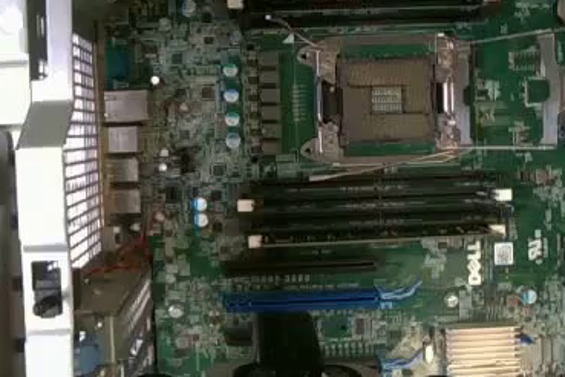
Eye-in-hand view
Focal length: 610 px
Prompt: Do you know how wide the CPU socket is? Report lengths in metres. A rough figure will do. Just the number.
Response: 0.08

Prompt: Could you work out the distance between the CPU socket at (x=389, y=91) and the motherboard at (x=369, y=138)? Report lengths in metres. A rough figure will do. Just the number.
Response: 0.03

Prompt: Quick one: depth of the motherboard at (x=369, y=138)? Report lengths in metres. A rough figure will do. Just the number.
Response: 0.35

